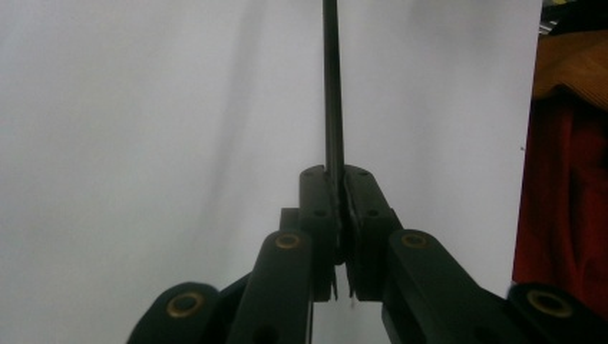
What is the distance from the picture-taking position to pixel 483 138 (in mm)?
188

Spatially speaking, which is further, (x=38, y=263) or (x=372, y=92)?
(x=372, y=92)

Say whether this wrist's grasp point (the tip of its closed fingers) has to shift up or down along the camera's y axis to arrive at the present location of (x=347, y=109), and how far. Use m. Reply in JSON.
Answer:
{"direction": "up", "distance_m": 0.043}

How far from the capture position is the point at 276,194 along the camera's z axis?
0.158 m

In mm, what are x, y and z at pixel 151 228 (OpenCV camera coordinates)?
(-71, 26, 144)

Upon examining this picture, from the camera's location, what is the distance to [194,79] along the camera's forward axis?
16.8 centimetres

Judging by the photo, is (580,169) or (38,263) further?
(580,169)

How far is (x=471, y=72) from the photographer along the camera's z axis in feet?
0.658

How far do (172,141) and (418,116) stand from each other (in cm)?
13.8

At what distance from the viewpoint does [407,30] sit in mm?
202

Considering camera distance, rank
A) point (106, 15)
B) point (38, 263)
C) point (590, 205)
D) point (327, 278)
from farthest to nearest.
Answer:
1. point (590, 205)
2. point (106, 15)
3. point (38, 263)
4. point (327, 278)

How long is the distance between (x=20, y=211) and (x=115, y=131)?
52 millimetres

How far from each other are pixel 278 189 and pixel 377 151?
60 mm

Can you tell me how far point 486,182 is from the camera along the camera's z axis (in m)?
0.179

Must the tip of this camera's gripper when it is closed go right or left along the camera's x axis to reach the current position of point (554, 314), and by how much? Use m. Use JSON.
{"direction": "right", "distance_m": 0.033}

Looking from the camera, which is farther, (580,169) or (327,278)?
(580,169)

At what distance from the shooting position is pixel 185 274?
14.1 cm

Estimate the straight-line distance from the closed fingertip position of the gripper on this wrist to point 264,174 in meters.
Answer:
0.056

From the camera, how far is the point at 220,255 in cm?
14.6

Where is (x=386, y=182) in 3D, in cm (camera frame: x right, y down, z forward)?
(4.5, 0.6, 17.0)

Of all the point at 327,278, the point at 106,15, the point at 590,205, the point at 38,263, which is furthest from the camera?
the point at 590,205

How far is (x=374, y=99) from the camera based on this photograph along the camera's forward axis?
0.183m

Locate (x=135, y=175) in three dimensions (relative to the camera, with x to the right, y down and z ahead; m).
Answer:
(-0.082, 0.002, 0.149)

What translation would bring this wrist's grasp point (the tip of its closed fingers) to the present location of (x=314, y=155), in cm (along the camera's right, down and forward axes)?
(-0.4, -1.6, 5.4)

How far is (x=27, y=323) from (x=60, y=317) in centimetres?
1.2

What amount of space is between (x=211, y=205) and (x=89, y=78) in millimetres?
93
